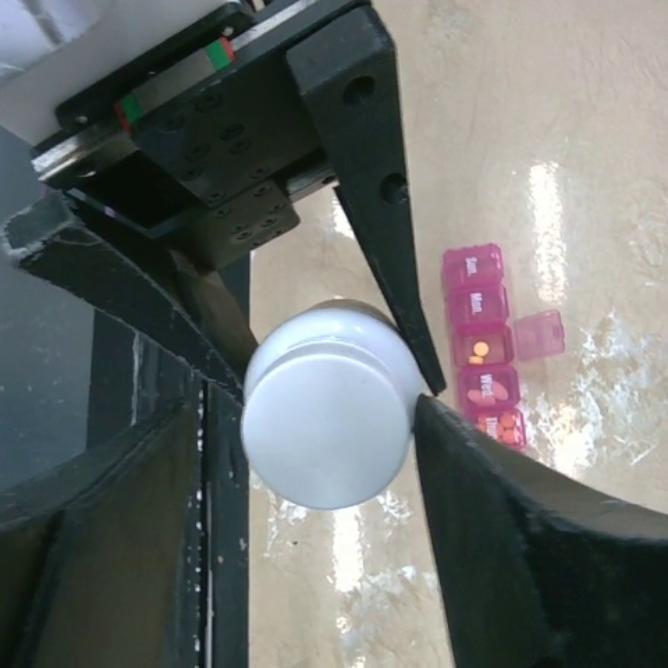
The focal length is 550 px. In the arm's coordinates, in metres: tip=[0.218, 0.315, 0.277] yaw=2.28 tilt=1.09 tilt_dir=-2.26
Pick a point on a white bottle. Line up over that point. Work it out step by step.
White bottle: pixel (333, 382)
Going straight down, the gripper lands at: (303, 408)
Gap right in the picture ≈ 0.015 m
Gap up in the picture ≈ 0.005 m
Picture right, in the arm's axes = (cos(yaw), sin(yaw)) = (cos(2.28), sin(2.28)) = (-0.651, 0.759)
Picture up, in the arm's axes = (-sin(yaw), cos(yaw)) = (-0.759, -0.651)
Move = gap right * picture right + gap up * picture up = 0.015 * (-0.651, 0.759) + 0.005 * (-0.759, -0.651) = (-0.014, 0.008) m
New position = tip + move = (0.218, 0.315) + (-0.014, 0.008) = (0.204, 0.323) m
Distance to move = sqrt((-0.014)^2 + 0.008^2) = 0.016 m
Lined up already (within 0.02 m)? 0.016 < 0.02, so yes
